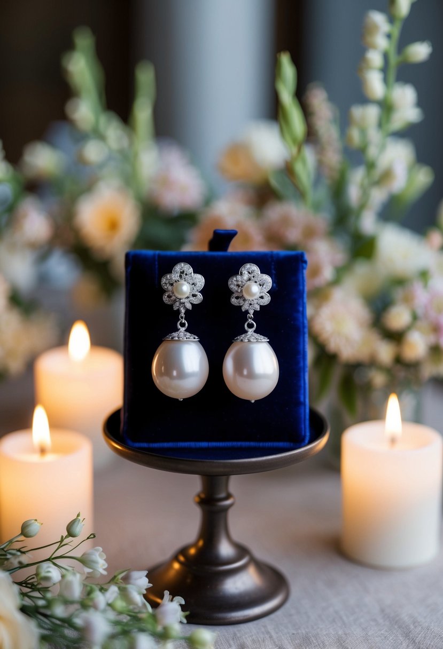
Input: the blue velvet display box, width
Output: ~5.5 cm
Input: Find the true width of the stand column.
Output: ~4.9 cm
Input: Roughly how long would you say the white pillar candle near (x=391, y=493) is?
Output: ~5.4 cm
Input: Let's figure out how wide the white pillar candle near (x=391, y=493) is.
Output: ~3.3 cm
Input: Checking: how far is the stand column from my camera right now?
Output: ~36.2 cm
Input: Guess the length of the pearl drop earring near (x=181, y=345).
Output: ~4.2 cm
